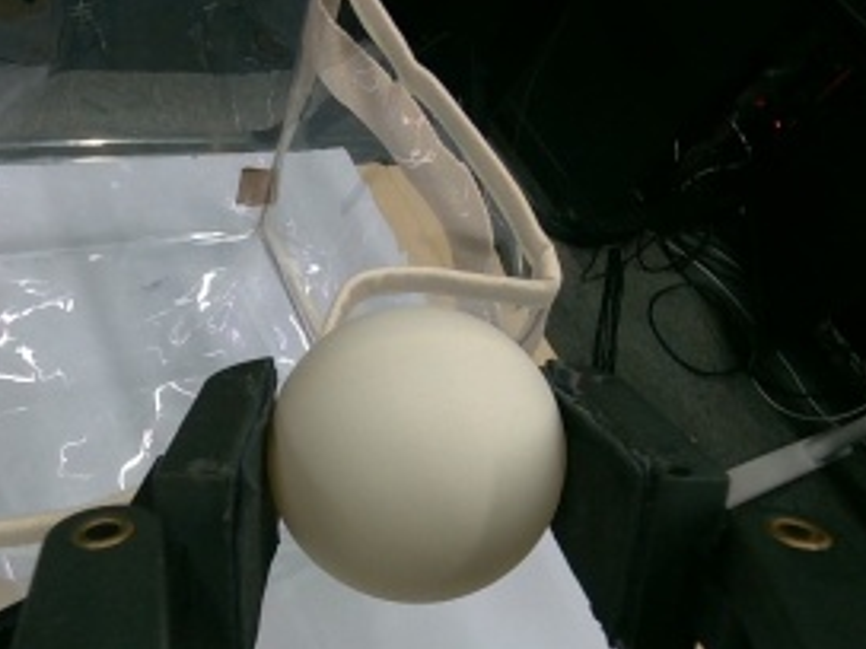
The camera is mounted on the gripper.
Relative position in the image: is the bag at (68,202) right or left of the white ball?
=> left
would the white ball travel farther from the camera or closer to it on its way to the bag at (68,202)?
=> farther
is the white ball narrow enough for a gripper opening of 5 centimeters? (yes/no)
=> yes
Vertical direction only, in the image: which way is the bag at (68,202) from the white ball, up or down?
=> up
